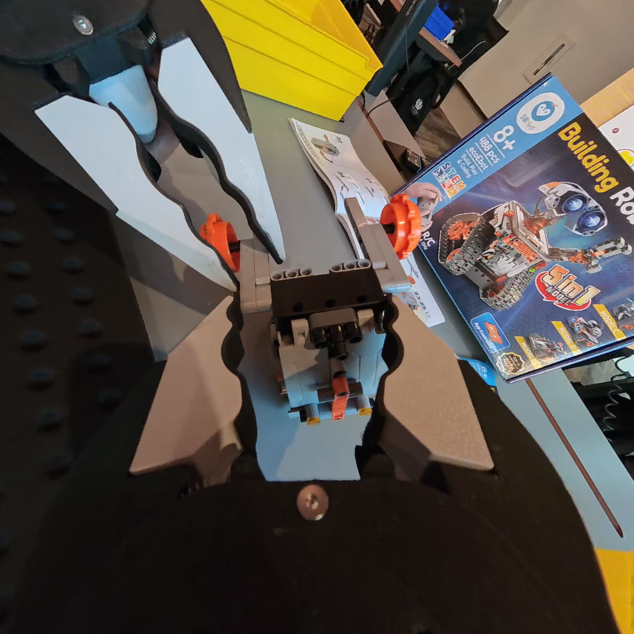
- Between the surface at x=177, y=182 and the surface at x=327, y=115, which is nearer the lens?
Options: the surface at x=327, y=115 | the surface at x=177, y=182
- the surface at x=177, y=182
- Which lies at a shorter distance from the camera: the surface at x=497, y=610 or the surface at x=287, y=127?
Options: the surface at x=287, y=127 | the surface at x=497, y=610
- the surface at x=497, y=610
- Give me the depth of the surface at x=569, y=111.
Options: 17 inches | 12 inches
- 12 inches
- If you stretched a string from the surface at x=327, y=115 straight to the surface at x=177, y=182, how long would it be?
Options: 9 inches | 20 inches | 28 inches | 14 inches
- 14 inches
